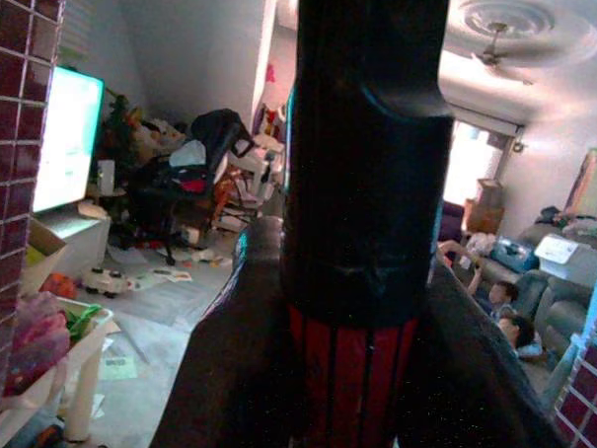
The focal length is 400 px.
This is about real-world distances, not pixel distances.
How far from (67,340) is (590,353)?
1.03 m

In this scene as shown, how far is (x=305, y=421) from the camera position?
0.07m

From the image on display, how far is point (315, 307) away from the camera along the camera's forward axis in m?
0.06

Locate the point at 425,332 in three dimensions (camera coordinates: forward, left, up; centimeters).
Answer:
(5.9, -1.9, -1.6)

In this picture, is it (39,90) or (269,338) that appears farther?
(39,90)

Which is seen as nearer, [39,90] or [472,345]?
[472,345]

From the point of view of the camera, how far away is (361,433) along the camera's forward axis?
0.213ft

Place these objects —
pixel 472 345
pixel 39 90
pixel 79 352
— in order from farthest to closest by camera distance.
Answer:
1. pixel 79 352
2. pixel 39 90
3. pixel 472 345

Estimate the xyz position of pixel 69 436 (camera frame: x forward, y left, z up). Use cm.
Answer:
(112.3, 63.5, -59.0)

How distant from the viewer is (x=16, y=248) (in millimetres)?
549

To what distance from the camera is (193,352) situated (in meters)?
0.06

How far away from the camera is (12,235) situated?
53.3cm

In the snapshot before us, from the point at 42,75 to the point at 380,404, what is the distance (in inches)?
23.64

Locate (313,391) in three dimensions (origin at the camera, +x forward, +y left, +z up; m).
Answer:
(0.063, -0.002, -0.026)

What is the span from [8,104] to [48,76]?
0.259 feet

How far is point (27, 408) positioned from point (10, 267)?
415mm

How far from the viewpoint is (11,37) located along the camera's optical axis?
1.456 ft

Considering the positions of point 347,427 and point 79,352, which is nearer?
point 347,427

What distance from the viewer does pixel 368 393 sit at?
2.43 inches

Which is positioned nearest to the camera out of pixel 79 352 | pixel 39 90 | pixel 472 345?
pixel 472 345

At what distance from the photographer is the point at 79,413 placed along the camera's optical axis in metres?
1.12

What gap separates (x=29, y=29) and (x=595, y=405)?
927 mm
